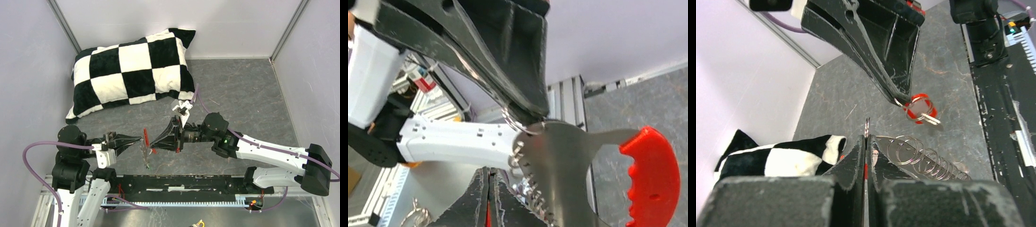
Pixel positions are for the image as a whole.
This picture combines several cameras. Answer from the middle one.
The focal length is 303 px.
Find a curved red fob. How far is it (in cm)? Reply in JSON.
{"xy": [652, 179], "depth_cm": 16.0}
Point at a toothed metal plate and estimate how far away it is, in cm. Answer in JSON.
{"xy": [558, 174], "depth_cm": 16.5}
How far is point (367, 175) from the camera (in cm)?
260.9
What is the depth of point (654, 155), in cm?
15.1
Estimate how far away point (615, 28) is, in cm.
60.7
